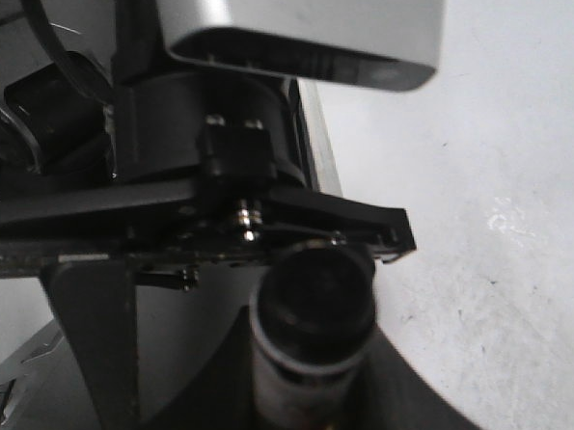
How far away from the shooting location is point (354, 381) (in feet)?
0.25

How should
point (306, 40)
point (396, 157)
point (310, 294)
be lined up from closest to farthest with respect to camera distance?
point (310, 294) → point (306, 40) → point (396, 157)

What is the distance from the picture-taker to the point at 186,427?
66mm

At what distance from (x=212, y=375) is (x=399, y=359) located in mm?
32

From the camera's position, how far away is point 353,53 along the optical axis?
10.6 centimetres

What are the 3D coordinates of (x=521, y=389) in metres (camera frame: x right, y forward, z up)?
(0.122, 0.246, -0.091)

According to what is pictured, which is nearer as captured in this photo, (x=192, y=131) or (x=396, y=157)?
(x=192, y=131)

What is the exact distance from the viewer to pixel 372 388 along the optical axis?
0.238 ft

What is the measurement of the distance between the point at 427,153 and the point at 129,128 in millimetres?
259

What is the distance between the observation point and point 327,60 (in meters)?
0.11

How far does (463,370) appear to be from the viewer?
0.885 feet

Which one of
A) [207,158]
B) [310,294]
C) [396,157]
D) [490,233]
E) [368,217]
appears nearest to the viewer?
[310,294]

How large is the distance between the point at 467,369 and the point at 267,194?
0.636 feet

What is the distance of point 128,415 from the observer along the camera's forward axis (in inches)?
5.68

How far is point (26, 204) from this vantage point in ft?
0.42

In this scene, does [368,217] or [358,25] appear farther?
[368,217]

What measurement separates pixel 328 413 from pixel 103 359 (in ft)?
0.28

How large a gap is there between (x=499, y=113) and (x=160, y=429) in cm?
32.3

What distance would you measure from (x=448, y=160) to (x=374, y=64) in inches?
9.65

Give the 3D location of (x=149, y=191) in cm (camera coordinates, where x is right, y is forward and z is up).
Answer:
(-3.8, 13.0, 0.6)

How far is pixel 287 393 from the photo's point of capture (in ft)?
0.23

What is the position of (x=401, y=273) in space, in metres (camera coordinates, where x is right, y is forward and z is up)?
(0.079, 0.323, -0.040)
